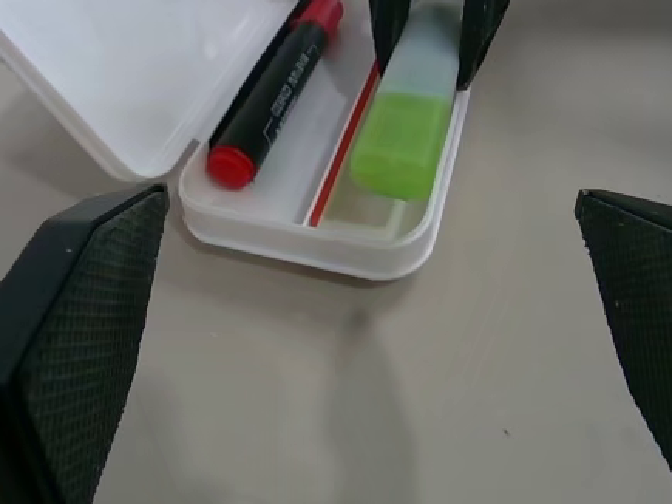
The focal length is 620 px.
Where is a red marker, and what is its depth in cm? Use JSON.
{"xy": [238, 152], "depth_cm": 19.4}
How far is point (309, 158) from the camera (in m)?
0.23
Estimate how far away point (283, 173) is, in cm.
22.0
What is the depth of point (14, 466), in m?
0.06
